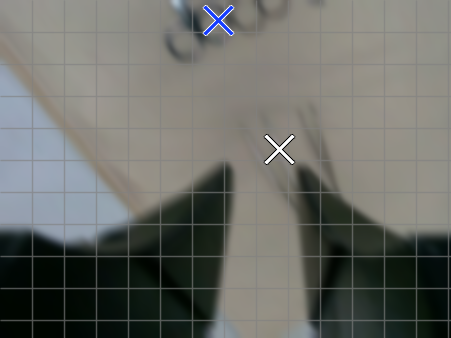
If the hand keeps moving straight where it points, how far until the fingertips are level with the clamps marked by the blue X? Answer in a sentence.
Depth-wise, along the approach, the clamps marked by the blue X lies in front of the fingers by 15.3 centimeters.
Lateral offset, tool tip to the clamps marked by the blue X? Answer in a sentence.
The left/right gap between the gripper fingers and the clamps marked by the blue X measures 4.3 centimeters left.
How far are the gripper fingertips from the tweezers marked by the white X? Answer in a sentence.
The separation between the fingertips and the tweezers marked by the white X measures 16.3 centimeters.
